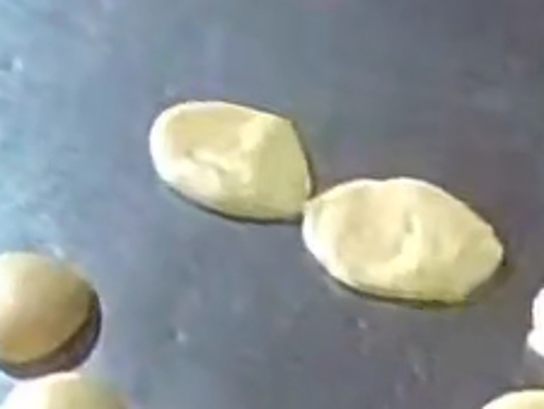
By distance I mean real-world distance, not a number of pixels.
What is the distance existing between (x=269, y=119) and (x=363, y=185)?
0.063 meters

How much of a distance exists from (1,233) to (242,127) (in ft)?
0.440

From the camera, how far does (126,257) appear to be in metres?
0.682

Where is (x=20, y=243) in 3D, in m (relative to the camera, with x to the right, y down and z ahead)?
(-0.125, 0.019, 0.687)

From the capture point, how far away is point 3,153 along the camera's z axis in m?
0.721

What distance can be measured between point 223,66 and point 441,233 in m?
0.166

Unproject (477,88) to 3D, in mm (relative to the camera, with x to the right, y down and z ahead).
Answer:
(111, -62, 759)

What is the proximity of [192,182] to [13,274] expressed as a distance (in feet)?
0.344

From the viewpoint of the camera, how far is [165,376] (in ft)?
2.089

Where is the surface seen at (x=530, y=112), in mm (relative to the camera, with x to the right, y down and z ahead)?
(139, -49, 752)

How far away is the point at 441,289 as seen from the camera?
0.666 m

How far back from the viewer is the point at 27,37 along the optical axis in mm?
779

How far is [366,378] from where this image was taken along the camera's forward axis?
63.8 cm

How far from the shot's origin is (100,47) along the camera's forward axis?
2.546 feet

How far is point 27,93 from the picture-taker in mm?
755

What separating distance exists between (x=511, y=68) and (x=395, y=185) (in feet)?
0.408

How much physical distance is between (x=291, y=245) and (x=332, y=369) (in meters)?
0.072

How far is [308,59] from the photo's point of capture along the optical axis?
770mm
